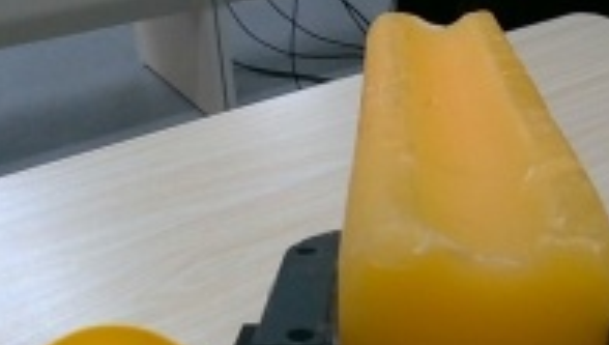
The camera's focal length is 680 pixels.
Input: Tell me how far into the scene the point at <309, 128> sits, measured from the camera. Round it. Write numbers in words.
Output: fifty centimetres
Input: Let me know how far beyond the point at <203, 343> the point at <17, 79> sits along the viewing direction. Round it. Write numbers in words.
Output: one hundred seventy-eight centimetres
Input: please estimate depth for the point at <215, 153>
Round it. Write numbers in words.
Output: forty-seven centimetres
